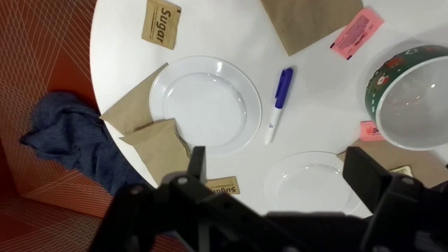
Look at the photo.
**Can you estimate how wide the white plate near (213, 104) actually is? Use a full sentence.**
The estimated width of the white plate near (213, 104) is 185 millimeters.

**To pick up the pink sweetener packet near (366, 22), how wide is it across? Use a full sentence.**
To fit around the pink sweetener packet near (366, 22), the fingers should spread 33 millimeters.

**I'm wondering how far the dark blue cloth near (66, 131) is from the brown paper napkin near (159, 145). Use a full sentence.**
The distance of the brown paper napkin near (159, 145) from the dark blue cloth near (66, 131) is about 487 millimeters.

